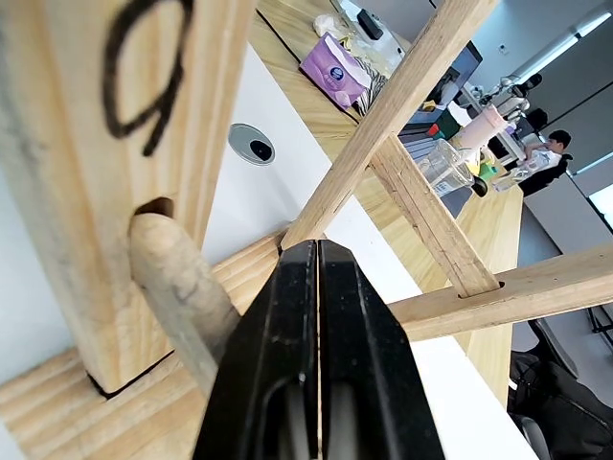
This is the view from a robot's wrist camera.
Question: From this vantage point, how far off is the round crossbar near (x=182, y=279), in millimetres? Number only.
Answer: 71

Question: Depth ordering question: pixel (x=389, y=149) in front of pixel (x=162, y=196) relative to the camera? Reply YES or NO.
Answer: NO

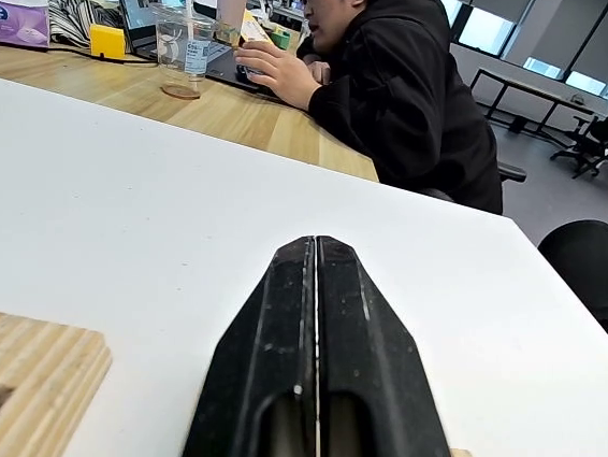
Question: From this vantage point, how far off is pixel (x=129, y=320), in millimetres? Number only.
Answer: 195

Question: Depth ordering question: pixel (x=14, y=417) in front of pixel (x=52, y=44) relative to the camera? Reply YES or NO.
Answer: YES

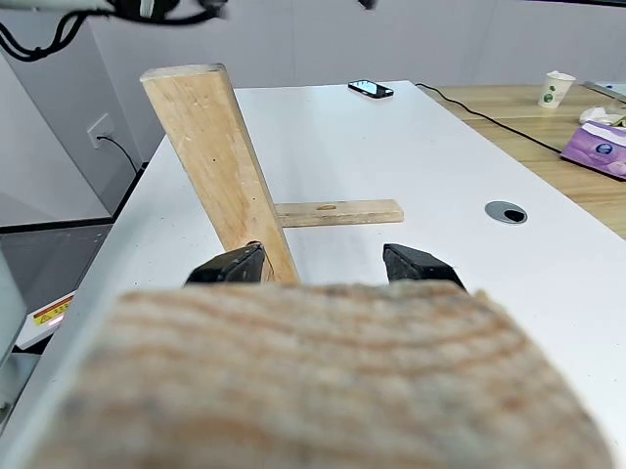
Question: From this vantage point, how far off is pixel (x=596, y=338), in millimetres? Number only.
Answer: 298

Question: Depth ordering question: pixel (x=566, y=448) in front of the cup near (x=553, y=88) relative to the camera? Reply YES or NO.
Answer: YES

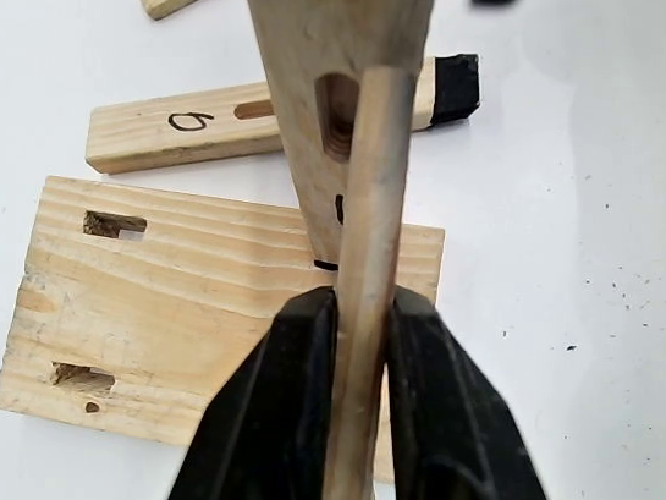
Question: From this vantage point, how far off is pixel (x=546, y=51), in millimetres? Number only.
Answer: 224

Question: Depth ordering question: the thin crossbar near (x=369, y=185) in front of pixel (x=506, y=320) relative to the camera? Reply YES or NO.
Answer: YES

